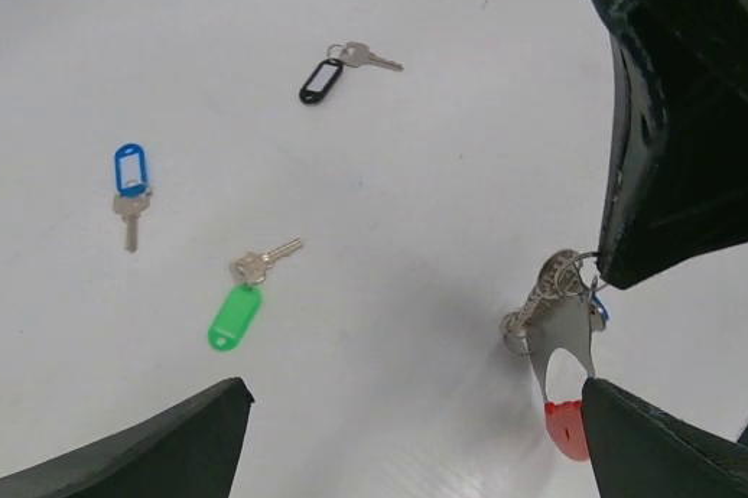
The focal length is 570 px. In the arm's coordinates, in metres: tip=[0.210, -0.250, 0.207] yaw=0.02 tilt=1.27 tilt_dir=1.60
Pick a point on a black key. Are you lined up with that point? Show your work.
Black key: at (319, 78)
Going straight down, the gripper lands at: (423, 481)
Offset right in the picture ≈ -0.081 m
Offset up in the picture ≈ 0.306 m
Picture right, in the arm's axes = (cos(yaw), sin(yaw)) = (cos(0.02), sin(0.02)) = (1.000, 0.020)
Picture up, in the arm's axes = (-sin(yaw), cos(yaw)) = (-0.020, 1.000)
Move = offset right × picture right + offset up × picture up = -0.081 × (1.000, 0.020) + 0.306 × (-0.020, 1.000) = (-0.087, 0.304) m
Target = tip + move = (0.210, -0.250) + (-0.087, 0.304) = (0.123, 0.054) m
Length of the move = √((-0.087)² + 0.304²) = 0.316 m
Lined up (within 0.02 m)? 0.316 ≥ 0.02, so no
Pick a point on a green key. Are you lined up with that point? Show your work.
Green key: at (236, 315)
Going straight down, the gripper lands at: (423, 481)
Offset right in the picture ≈ -0.123 m
Offset up in the picture ≈ 0.104 m
Picture right, in the arm's axes = (cos(yaw), sin(yaw)) = (cos(0.02), sin(0.02)) = (1.000, 0.020)
Picture up, in the arm's axes = (-sin(yaw), cos(yaw)) = (-0.020, 1.000)
Move = offset right × picture right + offset up × picture up = -0.123 × (1.000, 0.020) + 0.104 × (-0.020, 1.000) = (-0.125, 0.102) m
Target = tip + move = (0.210, -0.250) + (-0.125, 0.102) = (0.085, -0.148) m
Length of the move = √((-0.125)² + 0.102²) = 0.161 m
Lined up (within 0.02 m)? 0.161 ≥ 0.02, so no
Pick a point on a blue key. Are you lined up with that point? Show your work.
Blue key: at (129, 175)
Going straight down, the gripper lands at: (423, 481)
Offset right in the picture ≈ -0.216 m
Offset up in the picture ≈ 0.216 m
Picture right, in the arm's axes = (cos(yaw), sin(yaw)) = (cos(0.02), sin(0.02)) = (1.000, 0.020)
Picture up, in the arm's axes = (-sin(yaw), cos(yaw)) = (-0.020, 1.000)
Move = offset right × picture right + offset up × picture up = -0.216 × (1.000, 0.020) + 0.216 × (-0.020, 1.000) = (-0.220, 0.212) m
Target = tip + move = (0.210, -0.250) + (-0.220, 0.212) = (-0.010, -0.038) m
Length of the move = √((-0.220)² + 0.212²) = 0.306 m
Lined up (within 0.02 m)? 0.306 ≥ 0.02, so no
